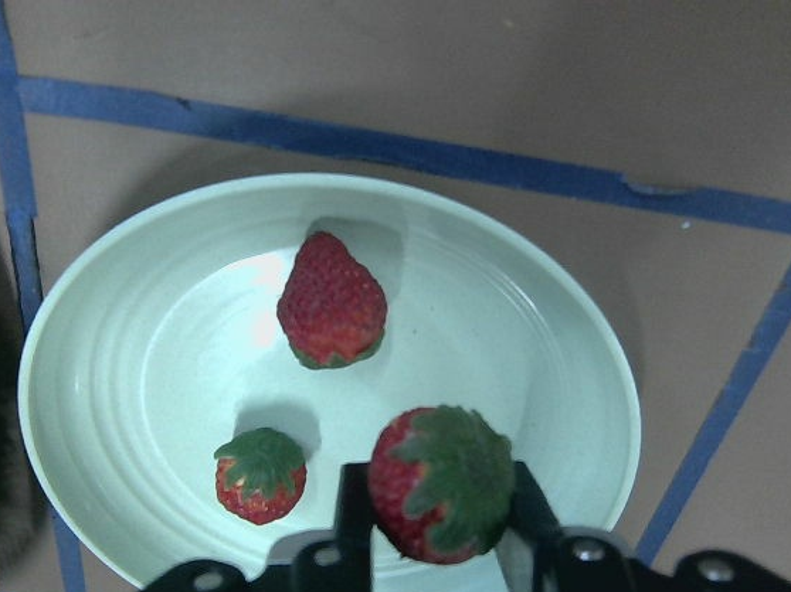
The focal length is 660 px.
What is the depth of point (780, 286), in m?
0.204
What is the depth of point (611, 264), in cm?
20.2
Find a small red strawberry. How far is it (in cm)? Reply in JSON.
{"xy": [332, 305], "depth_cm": 17.9}
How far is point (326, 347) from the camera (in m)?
0.183
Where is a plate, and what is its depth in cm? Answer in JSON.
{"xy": [156, 354], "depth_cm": 21.5}
